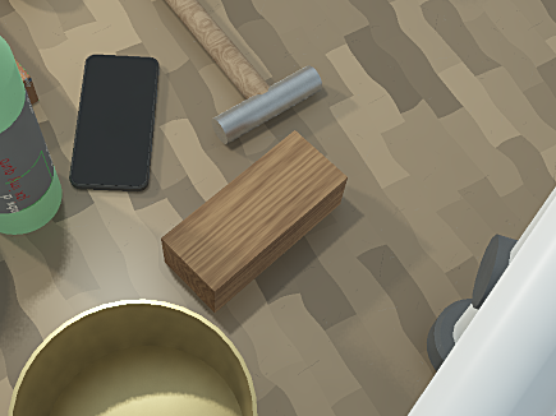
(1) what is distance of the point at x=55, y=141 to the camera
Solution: Approximately 0.758m.
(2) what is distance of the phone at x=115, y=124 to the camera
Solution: Approximately 0.761m.
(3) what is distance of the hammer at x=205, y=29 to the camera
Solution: Approximately 0.798m.
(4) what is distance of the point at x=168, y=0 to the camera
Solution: Approximately 0.823m.
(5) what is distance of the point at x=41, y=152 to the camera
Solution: Approximately 0.653m.
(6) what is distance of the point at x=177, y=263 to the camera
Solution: Approximately 0.678m.
